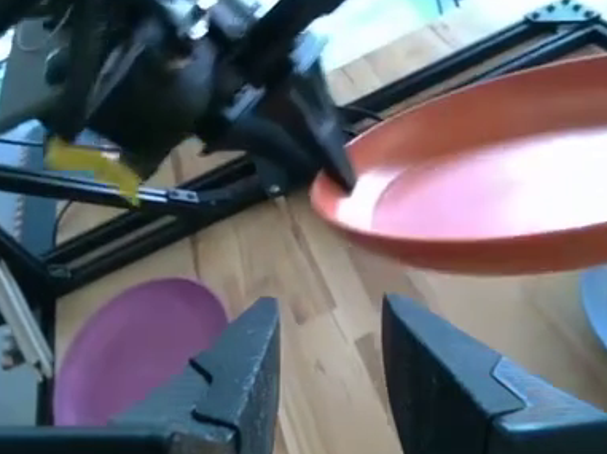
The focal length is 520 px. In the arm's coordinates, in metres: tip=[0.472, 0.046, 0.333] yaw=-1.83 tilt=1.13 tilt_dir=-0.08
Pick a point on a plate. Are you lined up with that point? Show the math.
Plate: pixel (575, 164)
Going straight down, the gripper lands: below the picture
Offset right in the picture ≈ 0.093 m
Offset up in the picture ≈ 0.120 m
Picture right, in the arm's axes = (cos(yaw), sin(yaw)) = (cos(-1.83), sin(-1.83)) = (-0.256, -0.967)
Picture up, in the arm's axes = (-sin(yaw), cos(yaw)) = (0.967, -0.256)
Move = offset right × picture right + offset up × picture up = 0.093 × (-0.256, -0.967) + 0.120 × (0.967, -0.256) = (0.092, -0.121) m
New position = tip + move = (0.472, 0.046) + (0.092, -0.121) = (0.564, -0.075) m
Length of the move = √(0.092² + (-0.121)²) = 0.152 m
Lined up (within 0.02 m)? 0.152 ≥ 0.02, so no
